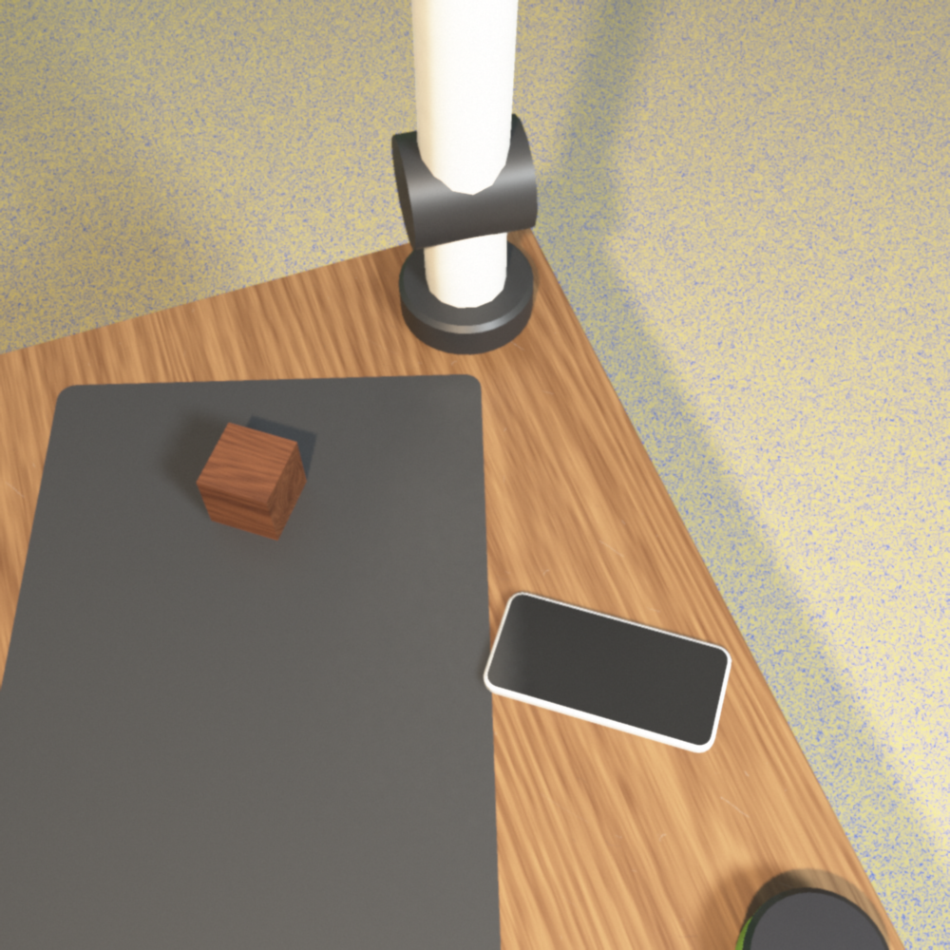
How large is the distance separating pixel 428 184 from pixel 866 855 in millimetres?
1133

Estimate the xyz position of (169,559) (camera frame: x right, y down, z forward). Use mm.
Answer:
(-216, 60, 854)

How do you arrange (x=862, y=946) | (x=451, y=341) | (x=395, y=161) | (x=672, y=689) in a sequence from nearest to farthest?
1. (x=862, y=946)
2. (x=672, y=689)
3. (x=395, y=161)
4. (x=451, y=341)

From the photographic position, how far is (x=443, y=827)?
751mm

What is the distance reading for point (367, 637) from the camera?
0.820 m

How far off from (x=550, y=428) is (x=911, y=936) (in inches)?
38.18

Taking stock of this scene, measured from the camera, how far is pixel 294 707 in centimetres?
79.4

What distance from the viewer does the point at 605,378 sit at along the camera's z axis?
3.066 ft

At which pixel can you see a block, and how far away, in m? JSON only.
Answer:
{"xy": [252, 481], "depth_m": 0.826}

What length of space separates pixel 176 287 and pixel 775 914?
1638mm

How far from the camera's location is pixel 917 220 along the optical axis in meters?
2.124

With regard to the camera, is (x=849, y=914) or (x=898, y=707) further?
(x=898, y=707)

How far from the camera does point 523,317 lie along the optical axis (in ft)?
3.097

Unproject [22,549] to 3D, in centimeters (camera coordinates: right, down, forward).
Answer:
(-32.3, 5.3, 86.1)

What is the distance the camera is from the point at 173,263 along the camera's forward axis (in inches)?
82.34

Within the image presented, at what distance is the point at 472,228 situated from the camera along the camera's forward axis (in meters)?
0.843

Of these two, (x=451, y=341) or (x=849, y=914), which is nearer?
(x=849, y=914)

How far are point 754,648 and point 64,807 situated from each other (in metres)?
1.143
